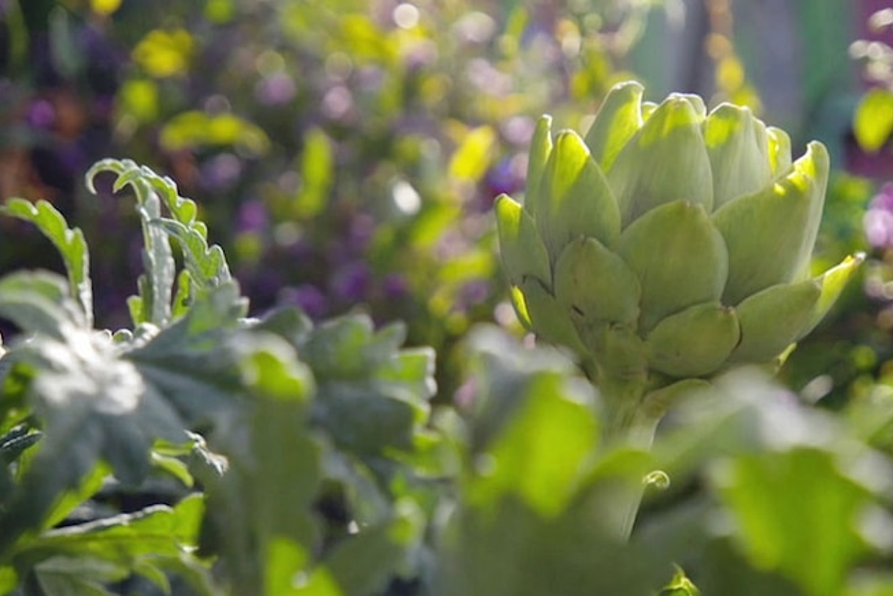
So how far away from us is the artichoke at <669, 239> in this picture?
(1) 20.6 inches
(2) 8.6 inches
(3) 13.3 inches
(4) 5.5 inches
(1) 20.6 inches
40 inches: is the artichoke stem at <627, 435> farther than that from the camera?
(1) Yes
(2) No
(2) No
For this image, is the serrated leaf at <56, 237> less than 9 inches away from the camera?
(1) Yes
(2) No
(2) No
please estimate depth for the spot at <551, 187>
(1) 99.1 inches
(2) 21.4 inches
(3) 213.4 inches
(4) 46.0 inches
(2) 21.4 inches
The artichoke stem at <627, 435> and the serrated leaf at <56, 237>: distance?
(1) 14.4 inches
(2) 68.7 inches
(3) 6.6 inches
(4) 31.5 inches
(3) 6.6 inches
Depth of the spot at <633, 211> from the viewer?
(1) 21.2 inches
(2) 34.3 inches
(1) 21.2 inches
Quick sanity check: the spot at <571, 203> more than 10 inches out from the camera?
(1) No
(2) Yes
(2) Yes
